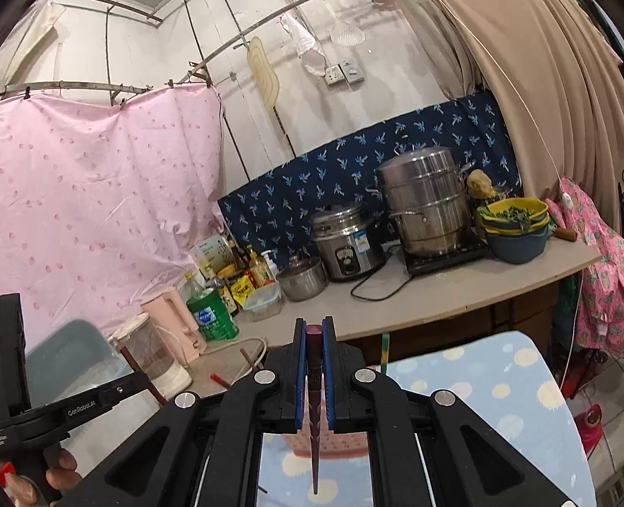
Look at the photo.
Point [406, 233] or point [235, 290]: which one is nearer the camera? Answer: point [406, 233]
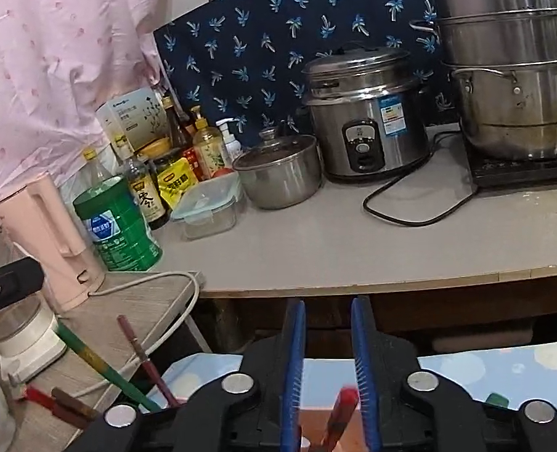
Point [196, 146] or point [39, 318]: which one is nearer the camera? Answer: point [39, 318]
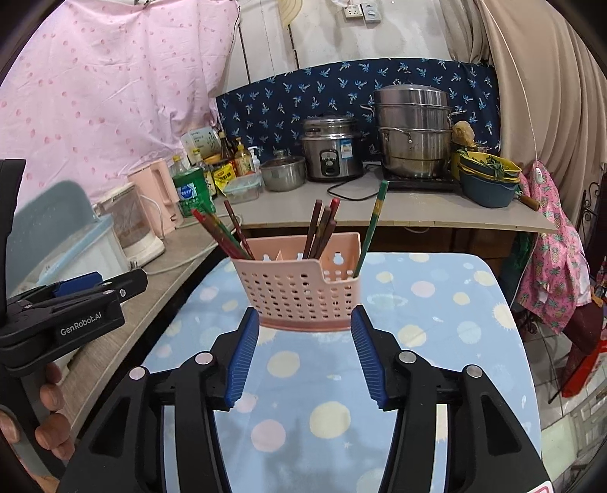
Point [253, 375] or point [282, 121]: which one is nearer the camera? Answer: point [253, 375]
